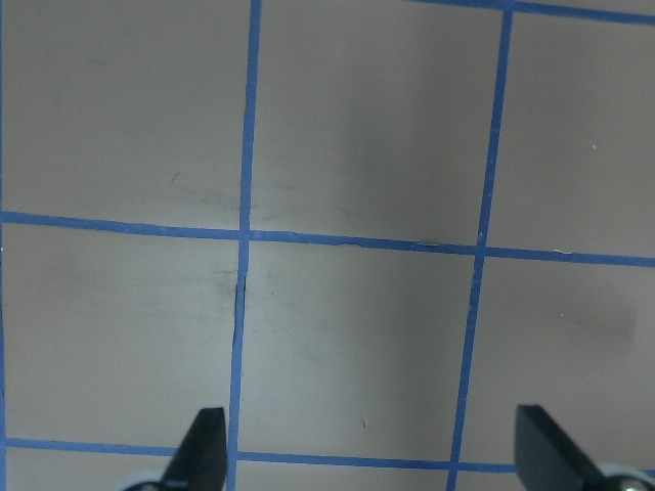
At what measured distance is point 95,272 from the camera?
18.64 inches

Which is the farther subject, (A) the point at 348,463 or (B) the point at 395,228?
(A) the point at 348,463

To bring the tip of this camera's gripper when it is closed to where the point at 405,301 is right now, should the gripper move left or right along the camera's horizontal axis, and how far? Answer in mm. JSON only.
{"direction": "right", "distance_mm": 64}

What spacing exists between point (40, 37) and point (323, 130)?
0.279 m

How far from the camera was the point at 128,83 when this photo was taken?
0.450 m

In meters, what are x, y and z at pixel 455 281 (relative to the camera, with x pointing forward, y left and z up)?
(0.490, -0.128, -0.039)

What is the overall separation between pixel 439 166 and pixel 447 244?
8.0 centimetres

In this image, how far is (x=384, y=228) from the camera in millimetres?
479

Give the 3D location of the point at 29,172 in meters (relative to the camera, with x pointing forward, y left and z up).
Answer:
(0.458, 0.294, 0.070)

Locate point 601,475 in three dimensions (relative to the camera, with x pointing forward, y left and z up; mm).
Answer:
(111, -64, -55)

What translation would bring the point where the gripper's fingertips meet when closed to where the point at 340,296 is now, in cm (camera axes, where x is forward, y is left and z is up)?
(32.7, 0.3, 0.5)

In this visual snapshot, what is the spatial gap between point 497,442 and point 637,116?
0.370m

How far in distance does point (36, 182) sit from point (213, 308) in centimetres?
21.0

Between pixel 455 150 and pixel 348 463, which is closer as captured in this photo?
pixel 455 150

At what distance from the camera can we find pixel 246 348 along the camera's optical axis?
49.0 cm

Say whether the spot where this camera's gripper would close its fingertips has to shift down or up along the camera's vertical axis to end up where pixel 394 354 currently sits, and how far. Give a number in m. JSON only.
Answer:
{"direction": "down", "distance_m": 0.057}

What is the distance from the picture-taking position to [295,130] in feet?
1.517

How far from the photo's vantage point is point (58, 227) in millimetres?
466

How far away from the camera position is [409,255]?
1.588 feet

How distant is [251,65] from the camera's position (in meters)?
0.453

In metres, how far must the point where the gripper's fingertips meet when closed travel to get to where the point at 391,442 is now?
0.388

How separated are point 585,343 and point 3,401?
615mm

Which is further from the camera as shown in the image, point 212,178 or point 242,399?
point 242,399

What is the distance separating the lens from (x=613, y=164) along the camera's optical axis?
48.0 cm

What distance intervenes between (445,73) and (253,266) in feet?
0.883
